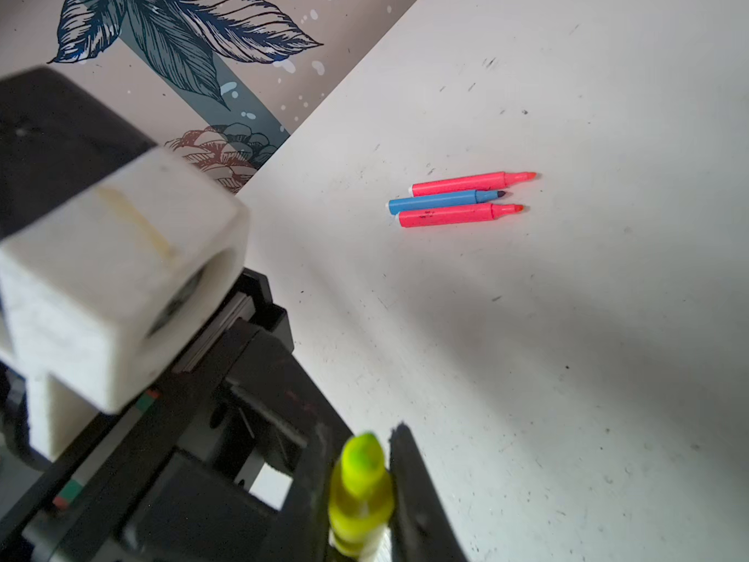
Considering only the image, should the blue pen seen at (x=440, y=202) be slid left or right to align with the gripper?
left
On which side of the gripper does the pink pen seen at (x=469, y=183) appear in the picture, right or left?
right
